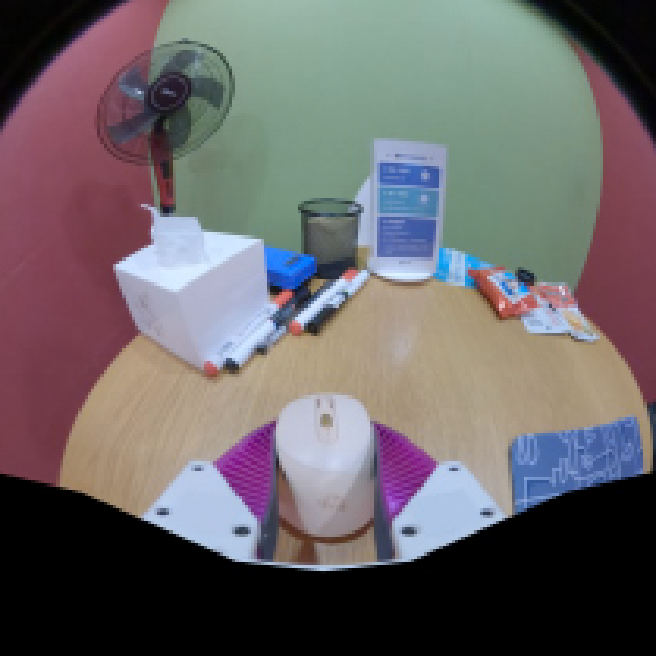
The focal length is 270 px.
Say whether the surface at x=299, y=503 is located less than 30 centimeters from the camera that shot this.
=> Yes
